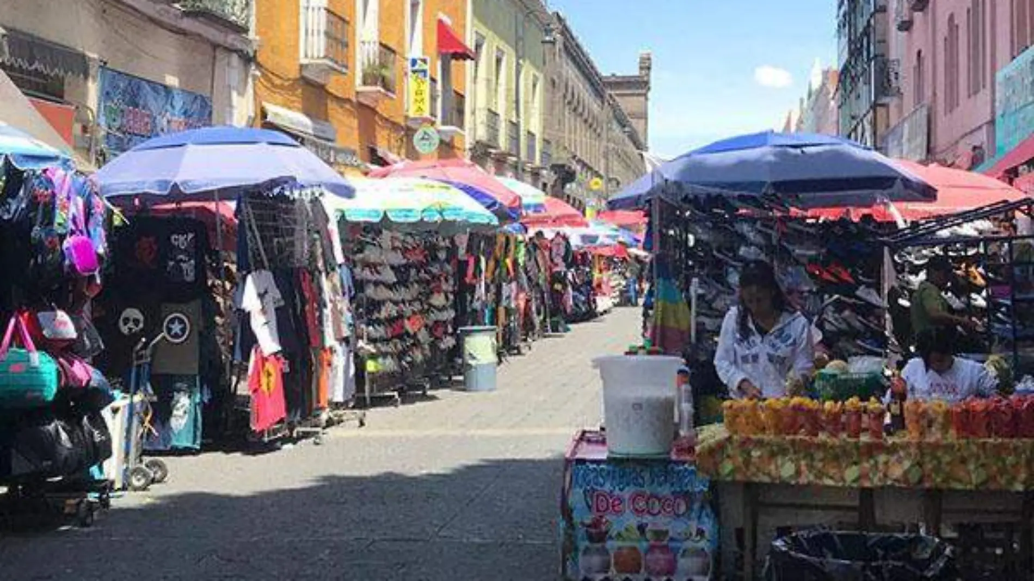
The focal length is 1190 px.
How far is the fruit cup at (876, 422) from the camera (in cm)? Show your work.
Opposite edges: (874, 400), (878, 439)
Real span: about 18.1 cm
Span in pixels = sqrt((878 - 874)^2 + (439 - 400)^2) = 39 px
Depth = focal length * real span / span in pixels = 1190 * 18.1 / 39 = 552.3 cm
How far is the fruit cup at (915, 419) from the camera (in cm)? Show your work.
Opposite edges: (916, 401), (914, 439)
Real span: about 17.6 cm
Span in pixels = sqrt((916 - 914)^2 + (439 - 401)^2) = 38 px
Depth = focal length * real span / span in pixels = 1190 * 17.6 / 38 = 551.2 cm
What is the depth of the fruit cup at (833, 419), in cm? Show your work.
Opposite edges: (832, 401), (831, 437)
Real span: about 16.8 cm
Span in pixels = sqrt((832 - 831)^2 + (437 - 401)^2) = 36 px
Depth = focal length * real span / span in pixels = 1190 * 16.8 / 36 = 555.3 cm
